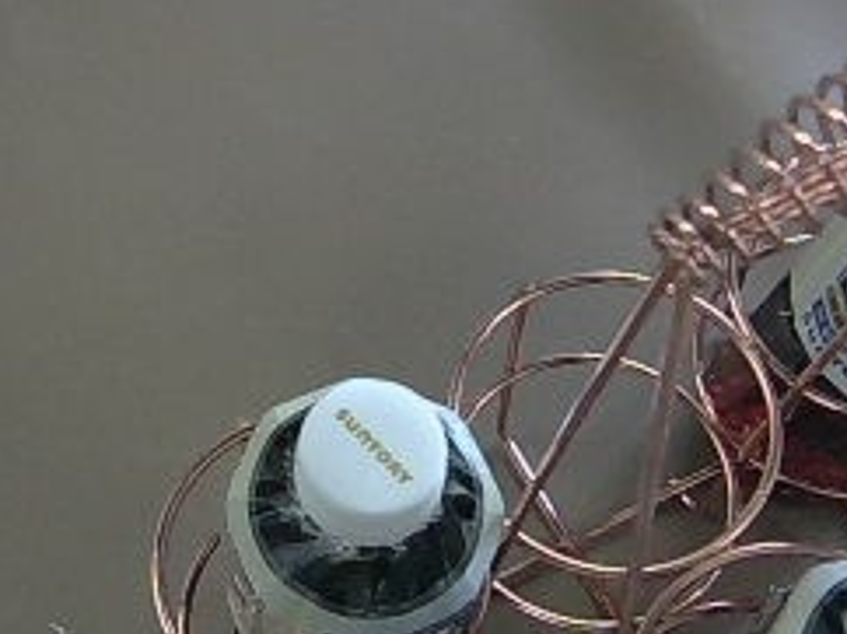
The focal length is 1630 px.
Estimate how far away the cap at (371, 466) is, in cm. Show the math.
Real size ≈ 3.3 cm
Opposite edges: (371, 380), (371, 544)
Apparent size = 544 − 380 = 164 px
Distance = focal length × real size ÷ apparent size = 1630 × 3.3 ÷ 164 = 32.8 cm
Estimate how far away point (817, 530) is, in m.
0.533
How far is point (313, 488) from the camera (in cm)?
32.3
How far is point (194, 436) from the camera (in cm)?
56.1
